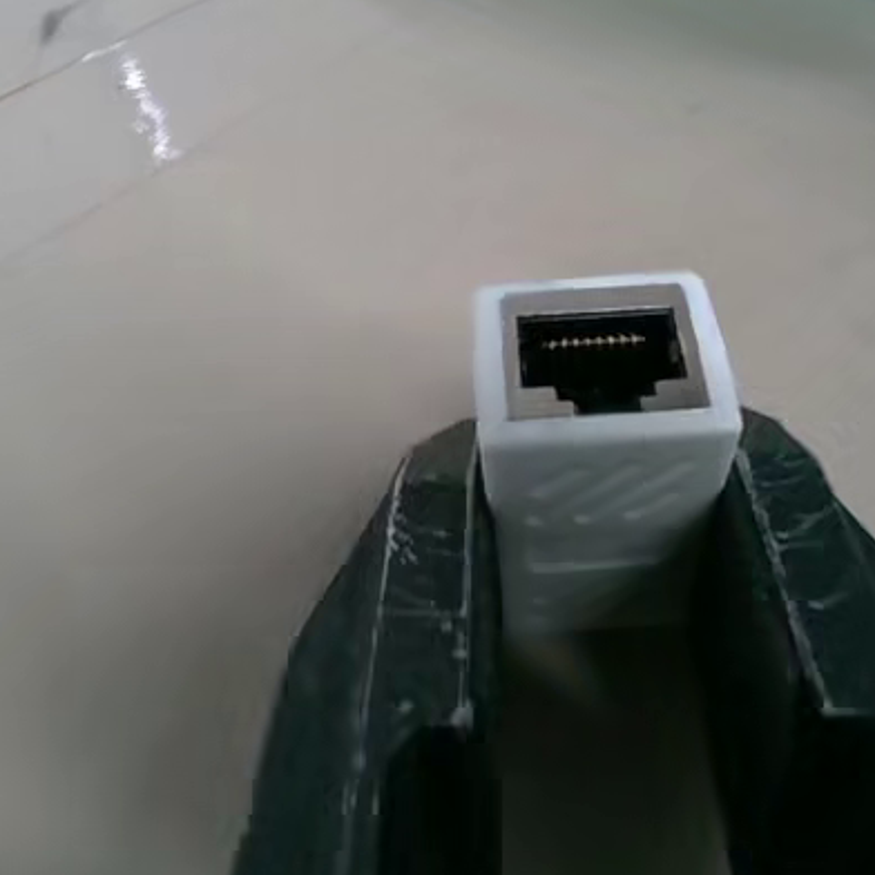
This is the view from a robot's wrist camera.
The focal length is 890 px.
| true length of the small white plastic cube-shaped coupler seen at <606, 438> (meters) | 0.03 |
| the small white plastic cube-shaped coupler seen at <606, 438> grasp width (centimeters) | 2 |
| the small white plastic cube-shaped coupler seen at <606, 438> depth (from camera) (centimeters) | 7 |
